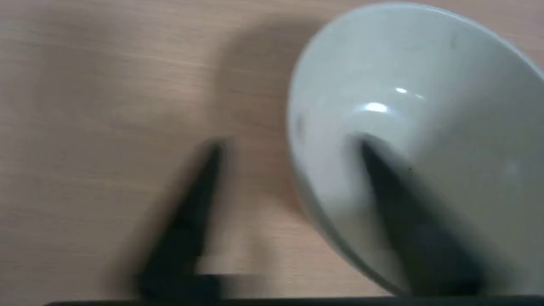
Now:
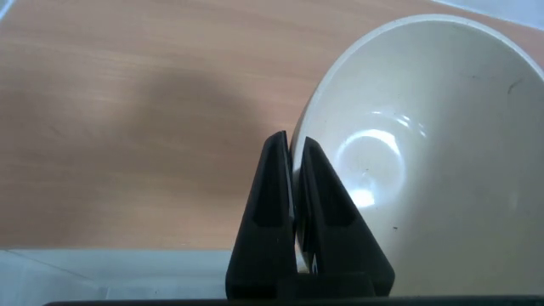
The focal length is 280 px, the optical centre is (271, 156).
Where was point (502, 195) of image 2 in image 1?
out of view
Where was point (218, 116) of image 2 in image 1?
[230, 75]
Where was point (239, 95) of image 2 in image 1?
[268, 36]
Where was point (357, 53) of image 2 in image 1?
moved
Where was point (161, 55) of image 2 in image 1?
out of view
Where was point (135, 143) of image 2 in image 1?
[73, 127]
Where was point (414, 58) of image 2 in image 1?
out of view
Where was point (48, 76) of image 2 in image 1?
out of view
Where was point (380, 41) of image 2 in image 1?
moved
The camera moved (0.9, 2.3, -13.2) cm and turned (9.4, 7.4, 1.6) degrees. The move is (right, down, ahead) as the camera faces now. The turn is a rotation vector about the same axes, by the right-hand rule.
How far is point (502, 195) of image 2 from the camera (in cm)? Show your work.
Match in image 1: out of view, so can't triangulate
Depth ≈ 15.6 cm
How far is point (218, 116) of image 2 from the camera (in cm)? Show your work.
Match in image 1: (230, 75)
Lens distortion: small
Without the rotation = (230, 75) rotated by (-9.4, -7.4, -1.6) degrees = (192, 123)
Disparity in x = 192 − 218 = -26 px
Pixels from centre = 192 − 271 = -79 px
Depth = (focal length × move right − pixels from centre × move ahead) ÷ disparity = (280 × 0.9 − (-79) × (-13.2)) ÷ (-26) = (252 − 1042.8) ÷ (-26) = -790.8 ÷ (-26) = 30.4 cm
